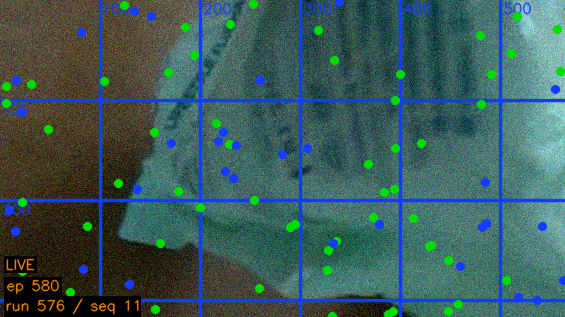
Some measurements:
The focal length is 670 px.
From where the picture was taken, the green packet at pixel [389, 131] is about 2.3 inches away.
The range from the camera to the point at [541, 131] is 2.2 inches.
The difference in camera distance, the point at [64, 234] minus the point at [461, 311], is 1.3 inches.
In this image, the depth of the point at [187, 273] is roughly 4.4 inches.
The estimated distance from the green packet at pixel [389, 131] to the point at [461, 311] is 1.0 inches.
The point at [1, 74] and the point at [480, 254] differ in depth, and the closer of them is the point at [480, 254].
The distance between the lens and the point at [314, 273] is 3.0 inches.
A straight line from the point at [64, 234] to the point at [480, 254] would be 2.5 inches long.
